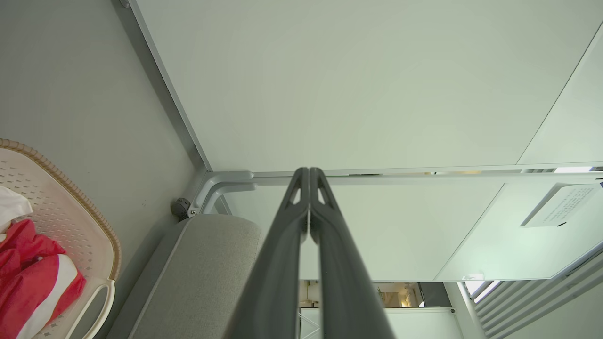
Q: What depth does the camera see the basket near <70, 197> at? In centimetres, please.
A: 33.0 cm
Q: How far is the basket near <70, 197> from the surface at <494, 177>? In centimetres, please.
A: 118.2 cm
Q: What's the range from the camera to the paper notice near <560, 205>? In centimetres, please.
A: 91.2 cm
